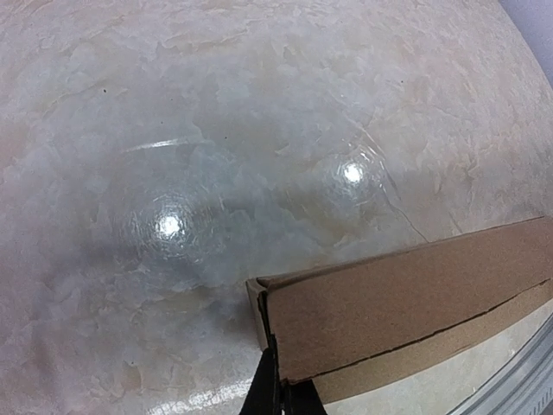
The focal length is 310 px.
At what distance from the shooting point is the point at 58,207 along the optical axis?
177mm

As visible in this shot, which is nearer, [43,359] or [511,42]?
[43,359]

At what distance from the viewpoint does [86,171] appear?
0.187 metres

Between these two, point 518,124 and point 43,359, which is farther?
point 518,124

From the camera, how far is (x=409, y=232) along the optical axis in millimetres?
232

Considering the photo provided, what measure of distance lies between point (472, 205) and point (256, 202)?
208 millimetres

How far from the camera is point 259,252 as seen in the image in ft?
0.664

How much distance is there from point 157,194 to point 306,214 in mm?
104

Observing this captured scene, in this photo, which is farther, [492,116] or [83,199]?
[492,116]

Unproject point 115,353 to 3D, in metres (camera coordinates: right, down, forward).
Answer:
(-0.107, 0.096, 0.166)

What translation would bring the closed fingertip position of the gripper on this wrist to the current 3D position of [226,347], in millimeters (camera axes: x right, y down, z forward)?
(-34, 40, 90)

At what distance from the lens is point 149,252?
18.6 centimetres

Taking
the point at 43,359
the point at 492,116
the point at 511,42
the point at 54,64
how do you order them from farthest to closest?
the point at 511,42, the point at 492,116, the point at 54,64, the point at 43,359

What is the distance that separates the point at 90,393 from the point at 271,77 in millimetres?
276

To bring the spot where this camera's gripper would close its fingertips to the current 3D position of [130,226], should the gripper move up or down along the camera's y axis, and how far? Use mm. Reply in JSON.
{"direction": "up", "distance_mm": 39}

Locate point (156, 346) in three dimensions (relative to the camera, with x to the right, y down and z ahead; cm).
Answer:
(-7.8, 9.0, 17.4)

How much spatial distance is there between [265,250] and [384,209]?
0.325ft

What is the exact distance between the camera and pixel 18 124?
0.179 m

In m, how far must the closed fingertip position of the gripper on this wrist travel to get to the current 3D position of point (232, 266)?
0.108

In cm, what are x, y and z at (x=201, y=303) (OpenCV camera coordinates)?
(-4.9, 6.2, 18.7)

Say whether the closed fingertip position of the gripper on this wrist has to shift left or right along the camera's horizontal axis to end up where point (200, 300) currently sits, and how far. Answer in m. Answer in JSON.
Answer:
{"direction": "left", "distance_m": 0.051}

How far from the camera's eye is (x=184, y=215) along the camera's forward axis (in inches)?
7.73

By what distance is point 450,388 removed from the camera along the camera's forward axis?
20.9cm

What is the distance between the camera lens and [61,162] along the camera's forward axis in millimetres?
183

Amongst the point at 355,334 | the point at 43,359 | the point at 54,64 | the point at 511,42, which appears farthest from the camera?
the point at 511,42

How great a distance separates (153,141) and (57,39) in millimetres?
158

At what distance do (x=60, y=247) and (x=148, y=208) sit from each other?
2.80 inches
